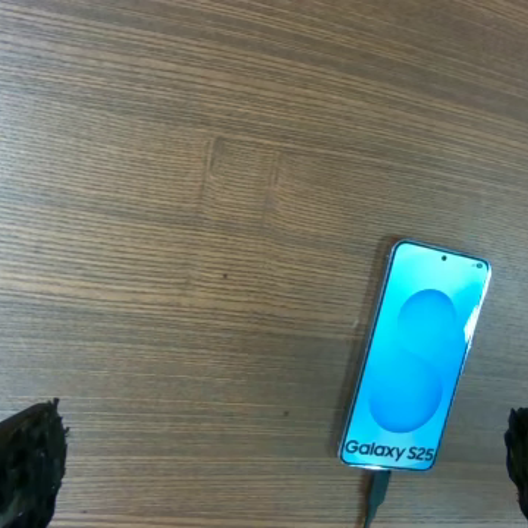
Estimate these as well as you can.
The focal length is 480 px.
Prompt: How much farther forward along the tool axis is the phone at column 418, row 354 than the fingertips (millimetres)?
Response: 174

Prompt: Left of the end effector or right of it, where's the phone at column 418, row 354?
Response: right

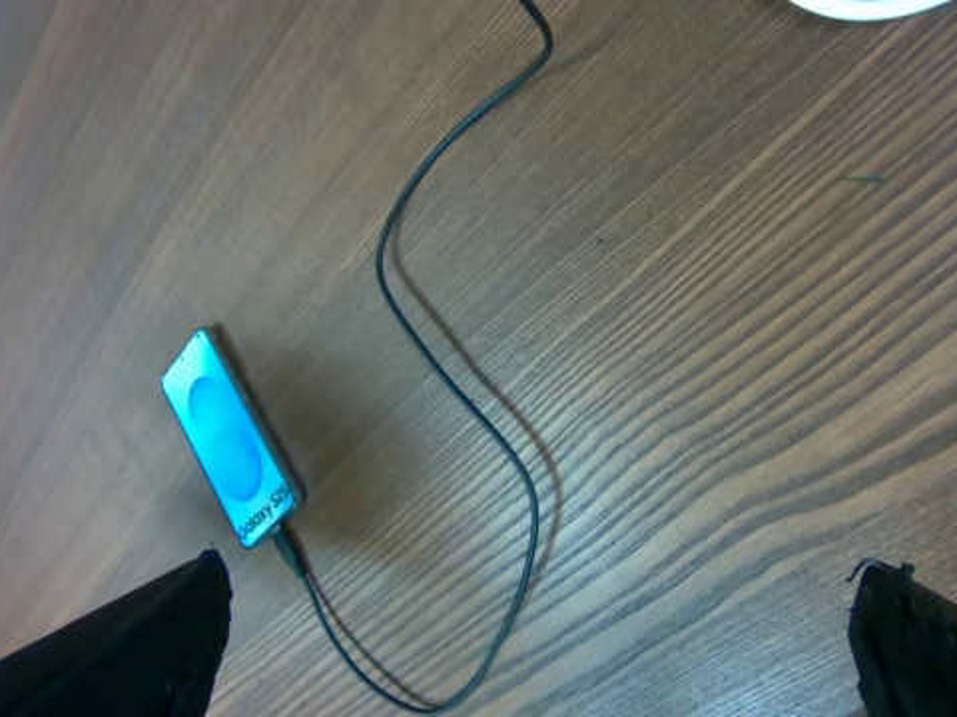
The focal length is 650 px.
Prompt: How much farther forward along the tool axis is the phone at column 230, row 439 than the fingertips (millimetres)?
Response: 300

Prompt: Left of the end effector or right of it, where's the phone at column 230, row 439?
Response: left

